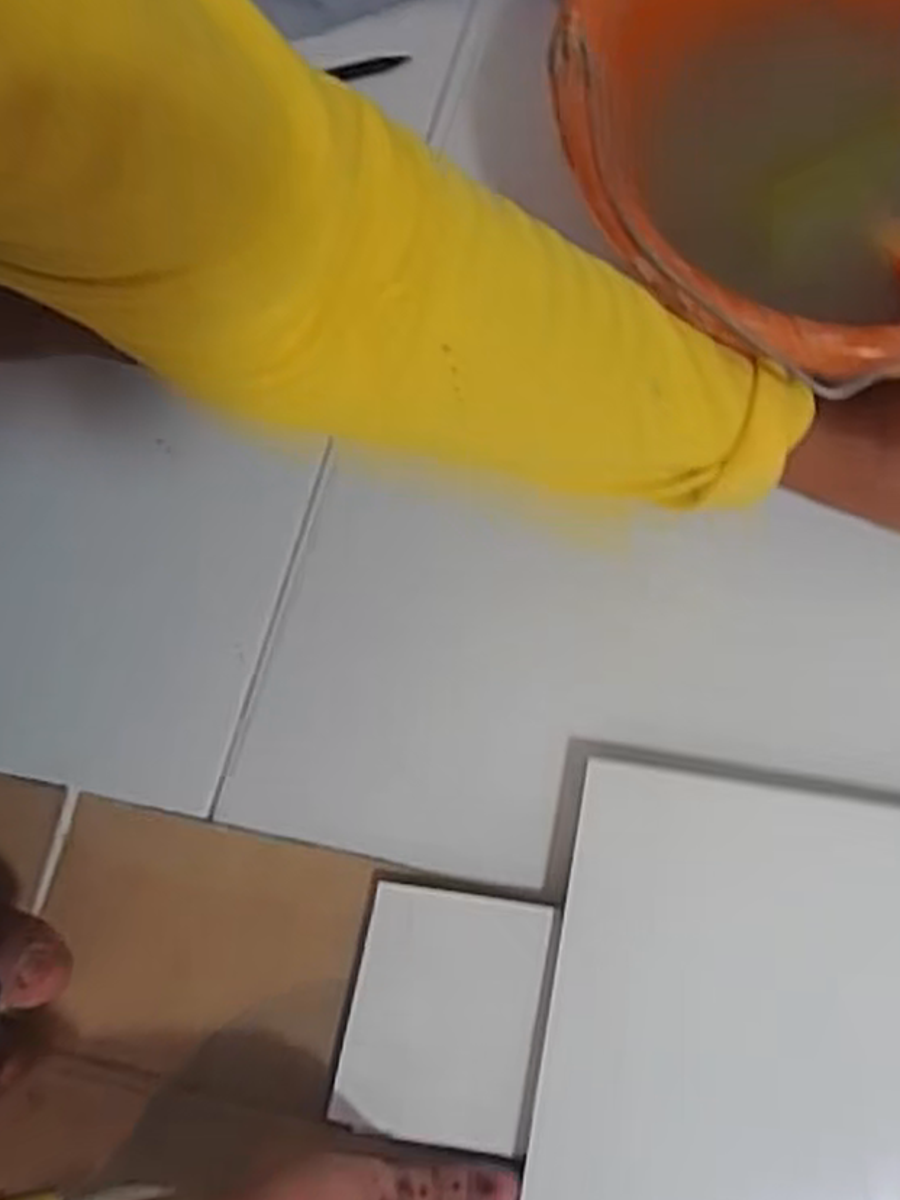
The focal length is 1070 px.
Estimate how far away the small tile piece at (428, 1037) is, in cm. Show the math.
Edge pixels: (468, 890), (428, 1150)
Physical span ≈ 11.9 cm
Span in the image = √((468 - 428)² + (1150 - 890)²) = 263 px
Depth = focal length × physical span / span in the image = 1070 × 11.9 / 263 = 48.4 cm
